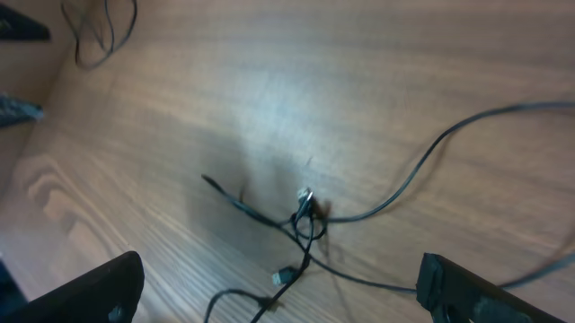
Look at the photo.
Which direction, left or right, aligns the end effector with the silver-tipped plug at pixel <304, 195>? Answer: Right
how far do I still have to push forward to be even with the silver-tipped plug at pixel <304, 195> Answer: 209 mm
